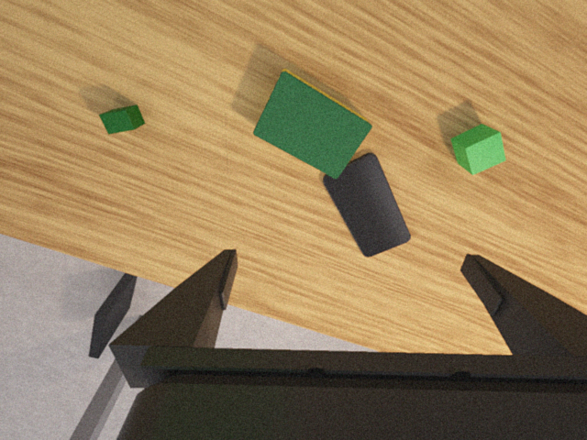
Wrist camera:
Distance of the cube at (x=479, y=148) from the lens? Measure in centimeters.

32 cm

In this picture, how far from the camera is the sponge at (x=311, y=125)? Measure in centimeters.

31 cm

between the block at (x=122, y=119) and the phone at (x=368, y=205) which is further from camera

The phone

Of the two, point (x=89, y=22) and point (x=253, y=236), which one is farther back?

Point (x=253, y=236)

